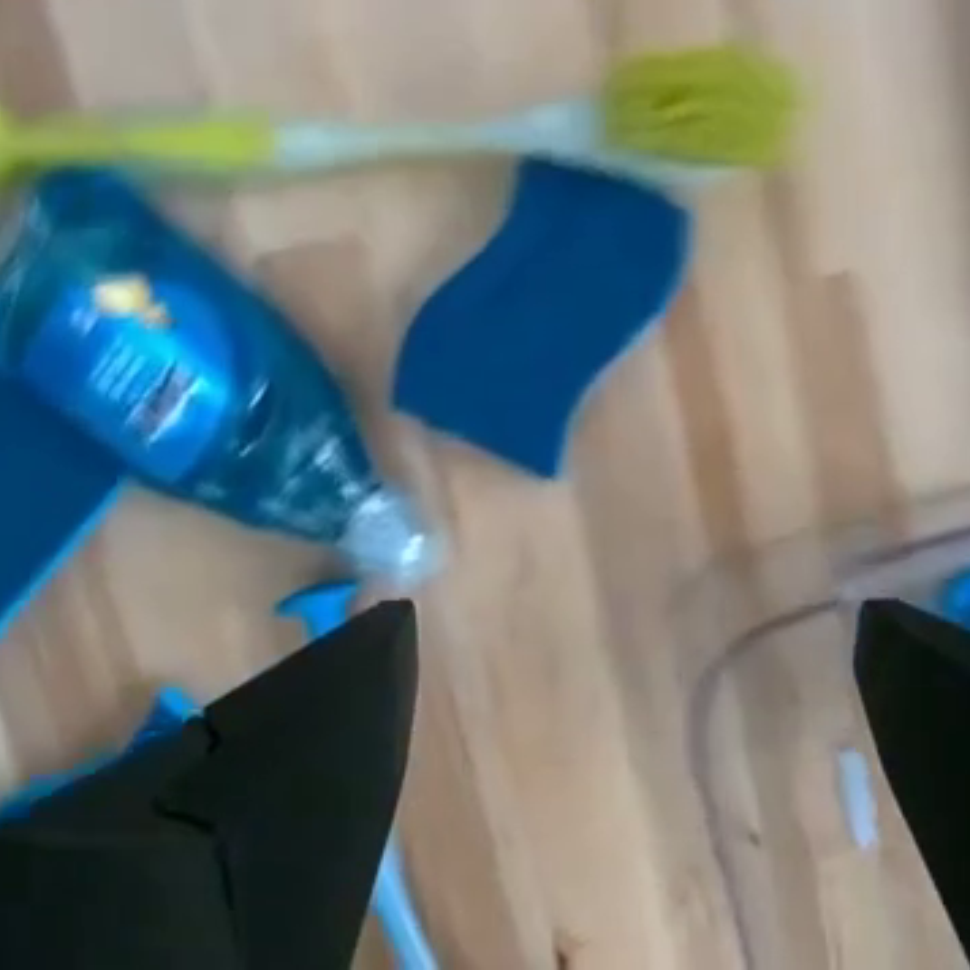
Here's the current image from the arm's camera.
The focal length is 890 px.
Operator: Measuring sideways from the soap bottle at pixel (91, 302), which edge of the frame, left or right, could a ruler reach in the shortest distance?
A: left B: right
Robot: A
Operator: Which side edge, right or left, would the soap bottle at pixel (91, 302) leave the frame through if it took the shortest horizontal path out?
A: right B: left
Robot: B
